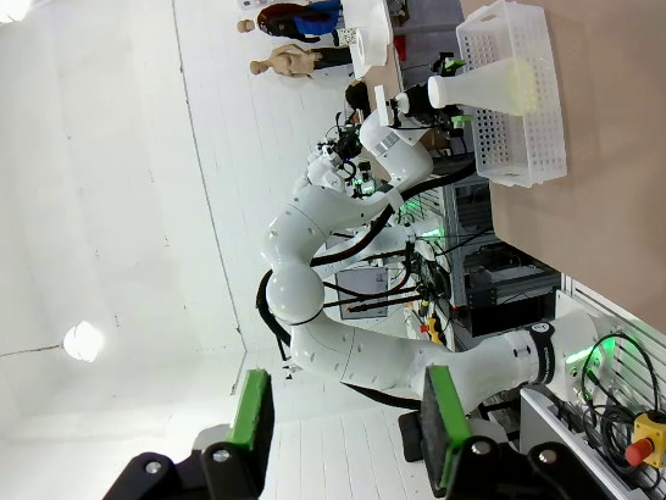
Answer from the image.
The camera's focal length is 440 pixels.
Out of the spot at pixel (142, 429) and the spot at pixel (508, 237), which one is the farther away? Answer in a sentence.
=> The spot at pixel (142, 429) is deeper.
What's the depth of the spot at pixel (46, 156) in this frame (feet)? Tell me briefly.
=> 12.9 ft, roughly.
How far into the scene is the spot at pixel (168, 406), counting from the camera (feet)? Answer in a sentence.
=> The camera is 13.9 ft from the spot at pixel (168, 406).
which is deeper the spot at pixel (4, 195) or the spot at pixel (114, 383)
Answer in a sentence.
=> The spot at pixel (114, 383) is further away.
How far apart, point to point, are the spot at pixel (114, 383) and the spot at pixel (203, 328) (feet)? Tell me briefly.
=> Roughly 4.4 ft.
Please tell me the depth of the spot at pixel (203, 328) as seen from the camera. (in feet) Answer in a sentence.
=> It's roughly 15.8 ft from the lens.
